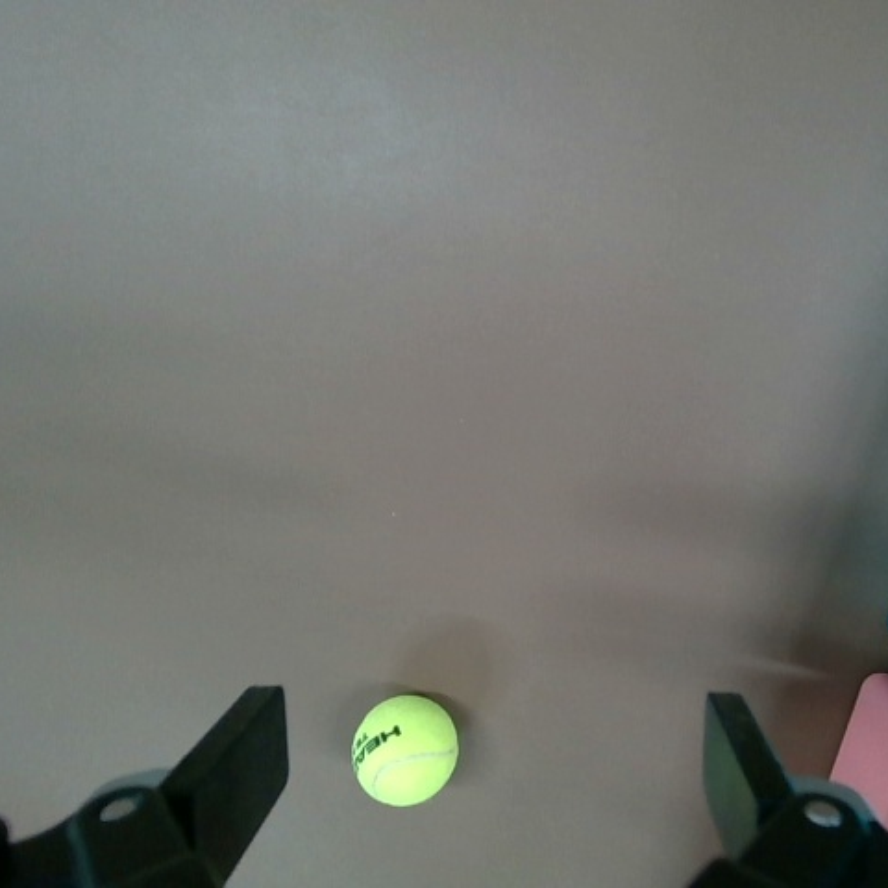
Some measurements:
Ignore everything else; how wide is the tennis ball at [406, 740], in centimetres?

6.2cm

